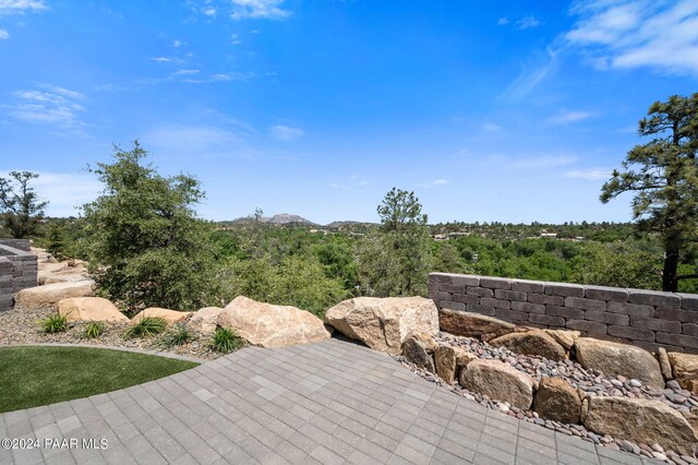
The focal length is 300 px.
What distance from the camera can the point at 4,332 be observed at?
23.0 feet

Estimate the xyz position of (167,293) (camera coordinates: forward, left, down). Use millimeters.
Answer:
(10930, 6711, 2237)

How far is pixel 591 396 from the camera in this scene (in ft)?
13.3

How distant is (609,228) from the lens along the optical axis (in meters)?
64.4

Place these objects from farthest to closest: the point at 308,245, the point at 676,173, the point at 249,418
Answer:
the point at 308,245
the point at 676,173
the point at 249,418

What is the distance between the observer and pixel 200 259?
11.5m

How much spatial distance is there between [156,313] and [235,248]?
151 ft

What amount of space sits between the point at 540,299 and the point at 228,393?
6.13 metres

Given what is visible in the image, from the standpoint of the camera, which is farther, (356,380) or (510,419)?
(356,380)

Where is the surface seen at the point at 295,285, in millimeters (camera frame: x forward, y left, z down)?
(19875, 3628, 3555)

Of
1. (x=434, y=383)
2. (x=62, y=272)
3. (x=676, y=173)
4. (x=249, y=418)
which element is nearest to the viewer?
(x=249, y=418)

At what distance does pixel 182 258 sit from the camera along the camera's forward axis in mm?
10906

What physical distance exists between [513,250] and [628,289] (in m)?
57.0

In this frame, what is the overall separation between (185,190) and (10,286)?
19.0ft

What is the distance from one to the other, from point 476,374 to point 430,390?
0.80 metres

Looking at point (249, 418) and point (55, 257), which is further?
point (55, 257)

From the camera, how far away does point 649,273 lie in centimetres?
1408

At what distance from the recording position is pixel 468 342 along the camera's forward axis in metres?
6.42

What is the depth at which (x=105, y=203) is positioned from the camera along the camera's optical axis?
34.2 feet

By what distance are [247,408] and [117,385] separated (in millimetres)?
2396

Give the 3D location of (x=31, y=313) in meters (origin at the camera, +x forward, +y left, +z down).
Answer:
(8.20, 8.82, 2.25)

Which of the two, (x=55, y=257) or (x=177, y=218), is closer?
(x=177, y=218)

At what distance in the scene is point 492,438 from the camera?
3869 millimetres
